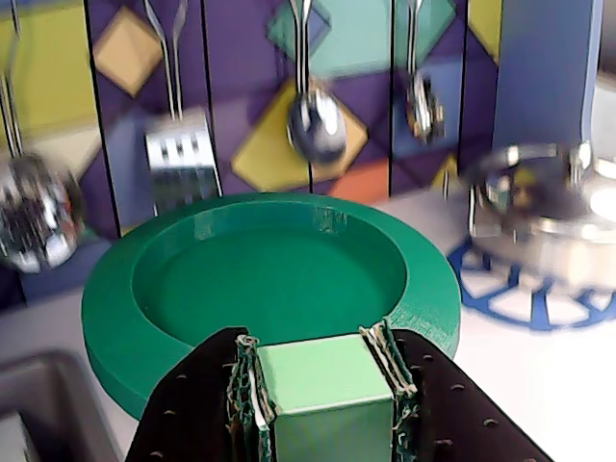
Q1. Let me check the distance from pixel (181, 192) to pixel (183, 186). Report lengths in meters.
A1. 0.004 meters.

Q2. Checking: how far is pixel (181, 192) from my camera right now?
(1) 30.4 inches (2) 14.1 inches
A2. 2

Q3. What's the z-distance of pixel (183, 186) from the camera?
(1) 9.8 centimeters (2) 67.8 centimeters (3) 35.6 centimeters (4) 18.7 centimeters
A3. 3

